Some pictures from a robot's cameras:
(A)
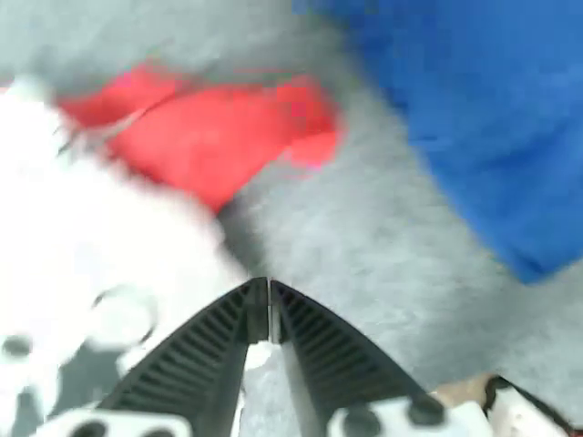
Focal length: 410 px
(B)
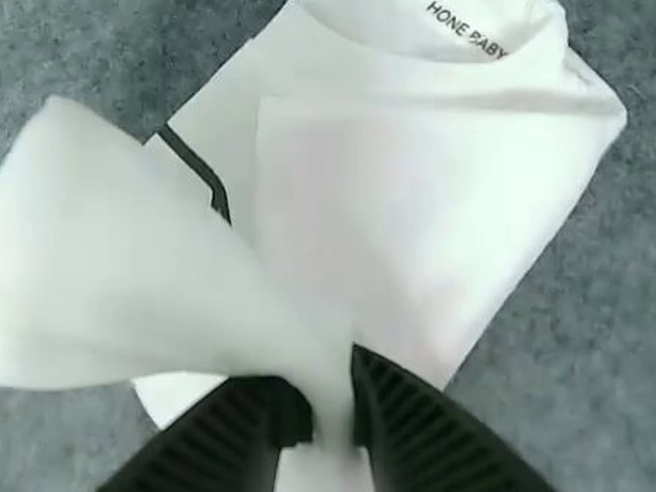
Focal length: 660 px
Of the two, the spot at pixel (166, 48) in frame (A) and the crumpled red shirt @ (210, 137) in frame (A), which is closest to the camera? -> crumpled red shirt @ (210, 137) in frame (A)
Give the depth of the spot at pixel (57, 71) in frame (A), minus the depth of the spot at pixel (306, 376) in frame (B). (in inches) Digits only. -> 3.0
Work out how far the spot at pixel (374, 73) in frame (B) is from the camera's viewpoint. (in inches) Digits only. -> 8.1
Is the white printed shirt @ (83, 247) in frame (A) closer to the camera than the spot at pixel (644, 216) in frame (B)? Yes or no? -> yes
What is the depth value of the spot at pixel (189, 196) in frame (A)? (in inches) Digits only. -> 7.5
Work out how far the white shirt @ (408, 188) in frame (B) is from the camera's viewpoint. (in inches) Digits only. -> 8.0
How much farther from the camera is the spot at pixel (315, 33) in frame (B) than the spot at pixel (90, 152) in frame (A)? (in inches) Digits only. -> 1.4
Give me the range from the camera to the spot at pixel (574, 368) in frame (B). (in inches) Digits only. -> 8.5
